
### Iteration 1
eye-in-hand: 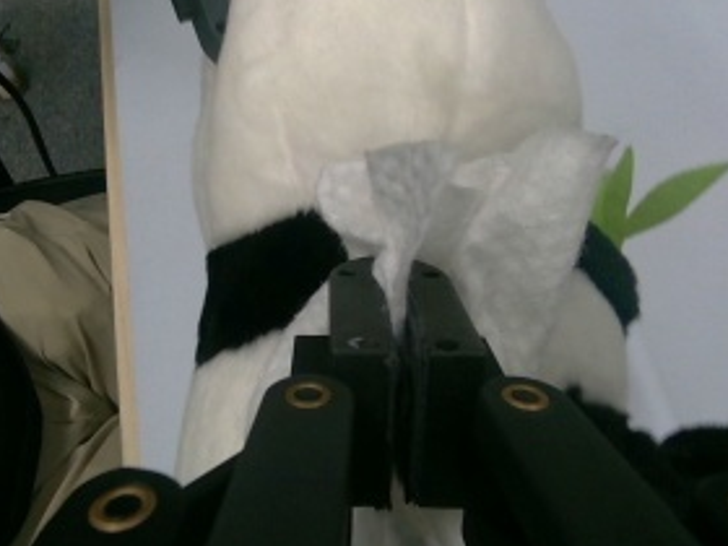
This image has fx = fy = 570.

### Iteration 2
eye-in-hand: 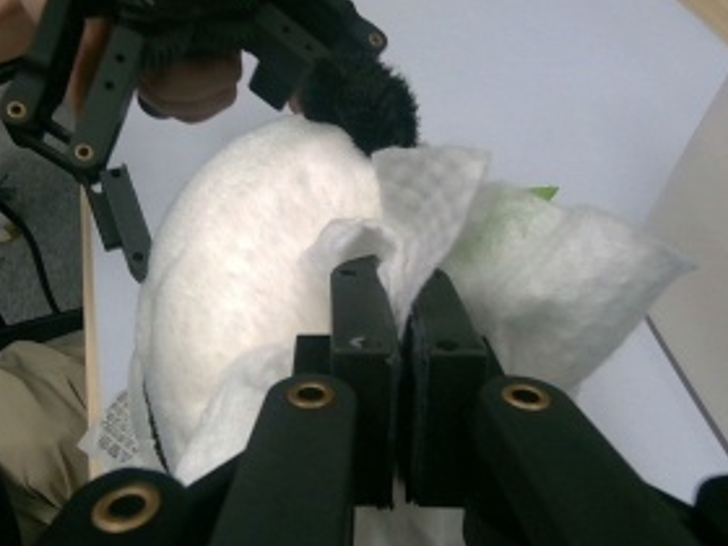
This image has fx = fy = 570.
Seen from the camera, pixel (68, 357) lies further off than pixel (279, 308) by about 0.329 m.
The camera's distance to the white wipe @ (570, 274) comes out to 0.105 m.
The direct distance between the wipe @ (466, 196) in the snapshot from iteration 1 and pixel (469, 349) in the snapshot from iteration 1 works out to 0.047 m.
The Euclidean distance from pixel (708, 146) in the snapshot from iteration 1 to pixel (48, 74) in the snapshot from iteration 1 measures 1.267 m.
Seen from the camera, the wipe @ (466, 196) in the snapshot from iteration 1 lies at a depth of 0.115 m.
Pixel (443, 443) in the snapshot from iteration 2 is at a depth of 0.078 m.
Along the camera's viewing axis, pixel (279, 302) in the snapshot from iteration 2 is 0.109 m out.
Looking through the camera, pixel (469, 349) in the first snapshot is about 0.077 m away.
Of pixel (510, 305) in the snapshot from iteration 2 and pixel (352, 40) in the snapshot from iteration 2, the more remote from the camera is pixel (352, 40) in the snapshot from iteration 2.
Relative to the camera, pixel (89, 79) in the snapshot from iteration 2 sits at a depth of 0.184 m.
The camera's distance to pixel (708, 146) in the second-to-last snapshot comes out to 0.293 m.
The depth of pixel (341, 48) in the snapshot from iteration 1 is 0.129 m.
